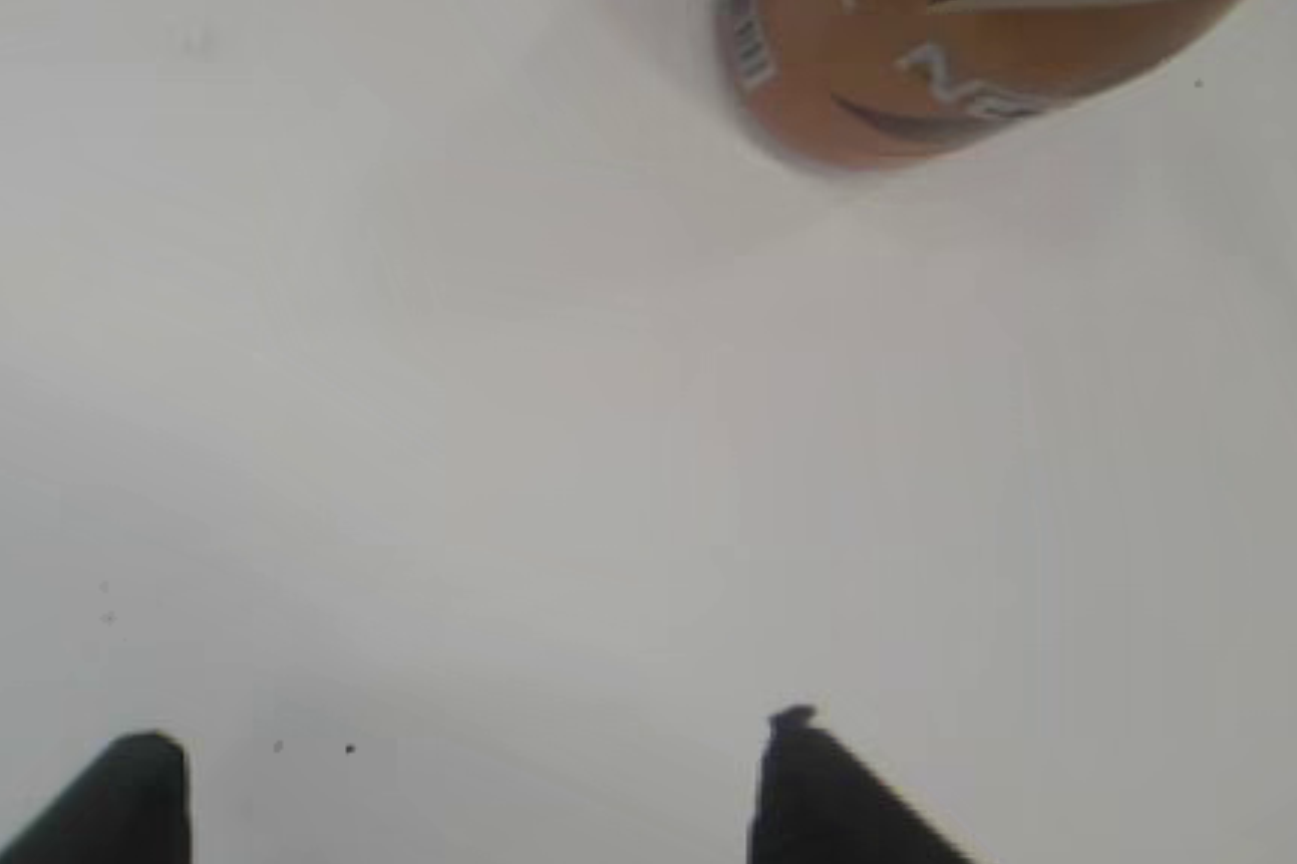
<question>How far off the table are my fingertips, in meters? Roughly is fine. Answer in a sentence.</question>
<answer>The tips are 0.15 m up.</answer>
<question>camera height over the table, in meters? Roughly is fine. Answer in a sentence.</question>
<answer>It's 0.26 m up.</answer>
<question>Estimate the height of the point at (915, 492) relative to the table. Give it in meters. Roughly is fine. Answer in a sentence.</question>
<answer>Its height is 0.00 m.</answer>
